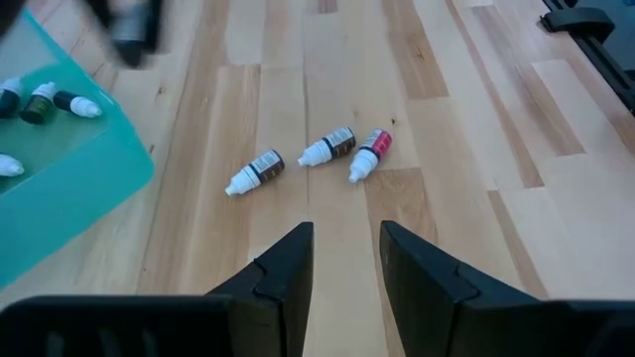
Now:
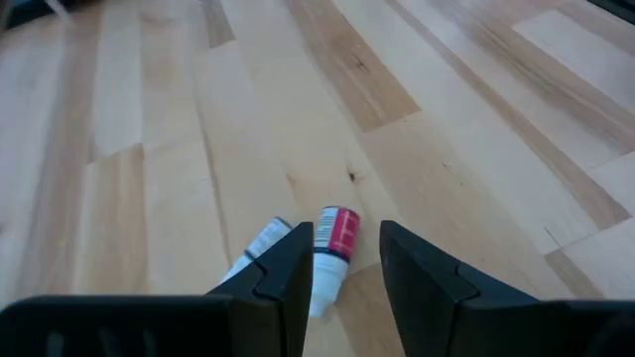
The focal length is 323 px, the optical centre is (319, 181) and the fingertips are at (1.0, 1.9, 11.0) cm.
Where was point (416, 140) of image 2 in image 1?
[439, 113]
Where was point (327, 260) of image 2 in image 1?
[368, 153]
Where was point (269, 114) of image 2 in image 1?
[350, 70]
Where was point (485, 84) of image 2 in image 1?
[496, 93]
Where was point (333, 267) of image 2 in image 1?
[370, 157]
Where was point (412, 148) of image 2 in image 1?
[435, 117]
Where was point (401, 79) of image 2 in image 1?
[444, 74]
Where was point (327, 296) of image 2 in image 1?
[363, 171]
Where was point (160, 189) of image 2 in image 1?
[270, 95]
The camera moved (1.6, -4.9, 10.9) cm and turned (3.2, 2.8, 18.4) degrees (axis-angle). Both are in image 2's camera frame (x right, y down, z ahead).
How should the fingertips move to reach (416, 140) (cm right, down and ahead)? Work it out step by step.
Same point in image 1: (439, 113)
Lens distortion: small
With the camera's turn undone = (439, 113) rotated by (-3.2, -2.8, -18.4) degrees = (396, 101)
Shift in y = 101 - 140 = -39 px
Pixels from centre = 101 - 181 = -80 px
Depth = (focal length · move down - pixels from centre · move ahead) / shift = (323 · (-4.9) - (-80) · 10.9) / (-39) = (-1582.7 - (-872)) / (-39) = -710.7 / (-39) = 18.2 cm
Right of the camera = (x - centre x) · depth / focal length = (416 - 319) · 18.2 / 323 = 5.5 cm
Down from the camera = (y - centre y) · depth / focal length = (140 - 181) · 18.2 / 323 = -2.3 cm
From the fingertips = (right, down, depth) - fingertips = (5.5, -2.3, 18.2) - (1.0, 1.9, 11.0) = (4.5, -4.2, 7.2) cm
Would closing now pinch that exact spot? no
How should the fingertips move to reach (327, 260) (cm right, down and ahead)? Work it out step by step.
Same point in image 1: (368, 153)
Lens distortion: small
With the camera's turn undone = (368, 153) rotated by (-3.2, -2.8, -18.4) degrees = (344, 160)
Shift in y = 160 - 260 = -100 px
Pixels from centre = 160 - 181 = -21 px
Depth = (focal length · move down - pixels from centre · move ahead) / shift = (323 · (-4.9) - (-21) · 10.9) / (-100) = (-1582.7 - (-228.9)) / (-100) = -1353.8 / (-100) = 13.5 cm
Right of the camera = (x - centre x) · depth / focal length = (327 - 319) · 13.5 / 323 = 0.3 cm
Down from the camera = (y - centre y) · depth / focal length = (260 - 181) · 13.5 / 323 = 3.3 cm
From the fingertips = (right, down, depth) - fingertips = (0.3, 3.3, 13.5) - (1.0, 1.9, 11.0) = (-0.7, 1.4, 2.5) cm
Would closing now pinch that exact spot? no
